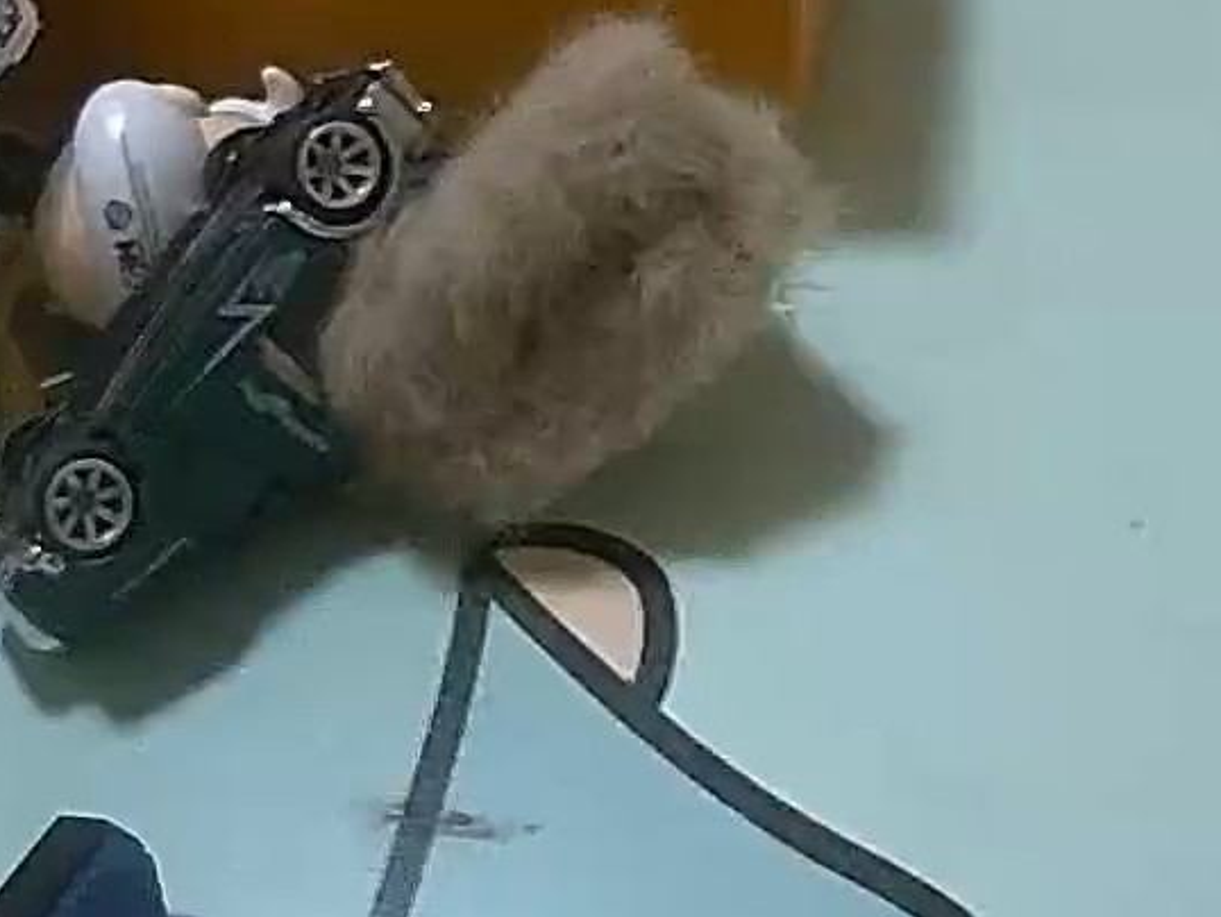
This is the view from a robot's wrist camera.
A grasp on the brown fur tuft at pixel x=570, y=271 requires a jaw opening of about 0.034 meters.
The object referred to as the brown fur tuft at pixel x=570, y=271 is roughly 0.054 meters long.
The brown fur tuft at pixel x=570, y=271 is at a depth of 0.133 meters.
